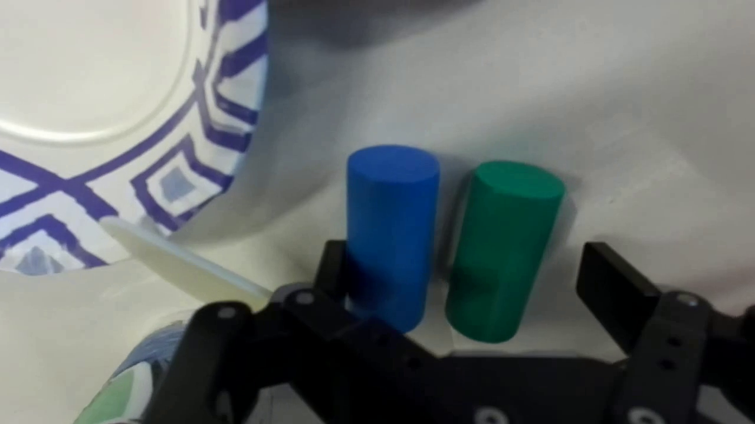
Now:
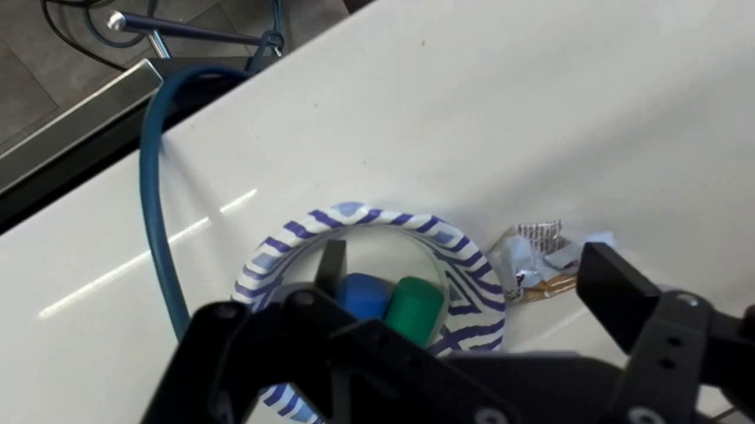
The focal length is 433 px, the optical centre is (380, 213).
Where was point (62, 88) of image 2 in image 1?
out of view
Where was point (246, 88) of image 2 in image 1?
out of view
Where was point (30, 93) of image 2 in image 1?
out of view
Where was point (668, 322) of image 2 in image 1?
on the gripper
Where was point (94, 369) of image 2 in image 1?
out of view
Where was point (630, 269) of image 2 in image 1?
on the gripper
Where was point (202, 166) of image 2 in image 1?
out of view
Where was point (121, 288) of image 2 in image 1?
out of view
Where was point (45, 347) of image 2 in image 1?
out of view
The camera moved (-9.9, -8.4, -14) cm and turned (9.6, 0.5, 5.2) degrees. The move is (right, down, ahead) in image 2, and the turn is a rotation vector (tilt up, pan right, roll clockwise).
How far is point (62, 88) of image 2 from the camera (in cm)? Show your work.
Match in image 1: out of view, so can't triangulate
Estimated depth ≈ 100.3 cm
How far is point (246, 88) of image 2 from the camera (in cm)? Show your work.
Match in image 1: out of view, so can't triangulate
Estimated depth ≈ 22.1 cm
